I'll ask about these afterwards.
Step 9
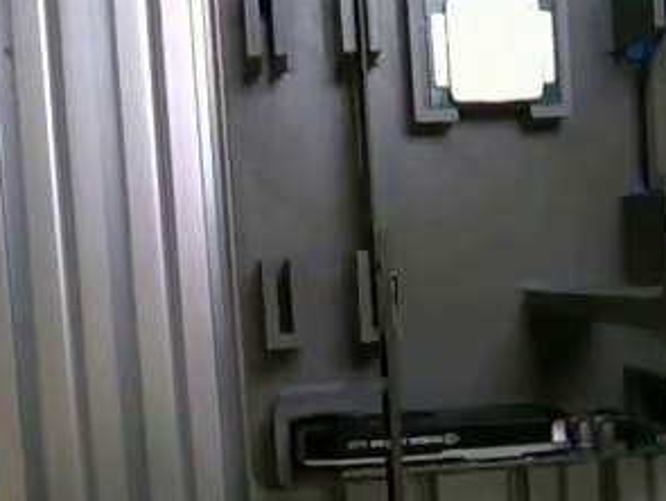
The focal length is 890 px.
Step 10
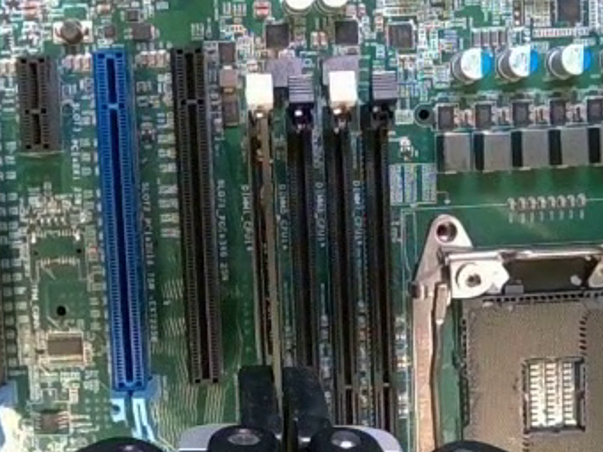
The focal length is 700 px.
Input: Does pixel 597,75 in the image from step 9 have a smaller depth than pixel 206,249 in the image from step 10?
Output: No.
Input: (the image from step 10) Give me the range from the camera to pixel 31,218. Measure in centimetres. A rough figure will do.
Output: 19
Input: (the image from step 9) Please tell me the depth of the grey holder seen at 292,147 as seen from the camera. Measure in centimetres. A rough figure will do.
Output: 36
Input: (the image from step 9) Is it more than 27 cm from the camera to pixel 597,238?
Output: Yes.
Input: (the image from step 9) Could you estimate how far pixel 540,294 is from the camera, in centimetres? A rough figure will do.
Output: 35
